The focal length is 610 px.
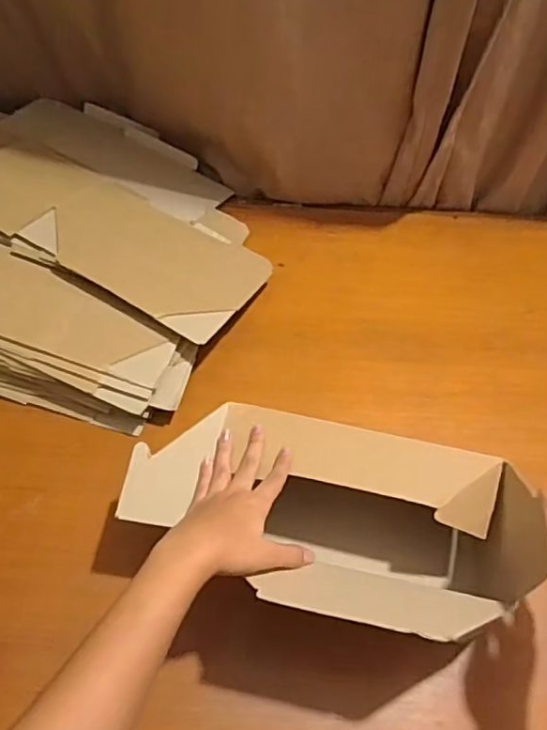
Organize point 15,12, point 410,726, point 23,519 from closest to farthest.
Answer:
point 410,726, point 23,519, point 15,12

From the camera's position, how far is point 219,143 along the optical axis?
85.5 centimetres

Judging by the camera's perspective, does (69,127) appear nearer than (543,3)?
No

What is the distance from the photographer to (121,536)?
2.009 ft

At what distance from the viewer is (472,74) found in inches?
26.94

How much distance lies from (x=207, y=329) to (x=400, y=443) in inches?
9.96

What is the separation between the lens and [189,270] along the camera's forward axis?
759mm

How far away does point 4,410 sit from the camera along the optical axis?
0.69 meters

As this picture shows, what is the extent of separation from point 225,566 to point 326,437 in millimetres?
195

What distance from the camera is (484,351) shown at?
2.492ft

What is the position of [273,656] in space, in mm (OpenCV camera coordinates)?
(0, 268, 543)

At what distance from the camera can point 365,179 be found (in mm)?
851

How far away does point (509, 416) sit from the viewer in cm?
71.1

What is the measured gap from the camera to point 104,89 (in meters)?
0.91

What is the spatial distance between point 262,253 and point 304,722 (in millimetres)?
572

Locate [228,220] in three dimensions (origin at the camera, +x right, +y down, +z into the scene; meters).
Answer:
(-0.062, -0.196, 0.850)

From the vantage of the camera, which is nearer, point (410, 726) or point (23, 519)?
point (410, 726)

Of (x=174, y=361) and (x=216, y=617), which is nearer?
(x=216, y=617)

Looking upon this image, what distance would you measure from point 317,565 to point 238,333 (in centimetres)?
35.0

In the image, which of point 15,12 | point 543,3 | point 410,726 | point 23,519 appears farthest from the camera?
point 15,12

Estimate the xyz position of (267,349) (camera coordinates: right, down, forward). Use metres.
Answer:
(-0.007, -0.019, 0.762)

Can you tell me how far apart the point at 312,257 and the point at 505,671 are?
547 millimetres

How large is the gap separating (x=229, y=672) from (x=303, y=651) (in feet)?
0.23
